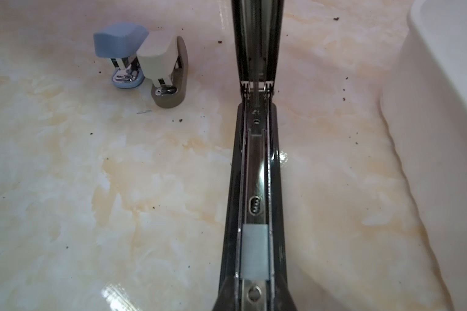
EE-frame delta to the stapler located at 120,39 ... left by 105 millimeters, then up by 101 millimeters, then forward by 133 millimeters
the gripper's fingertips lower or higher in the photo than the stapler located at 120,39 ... lower
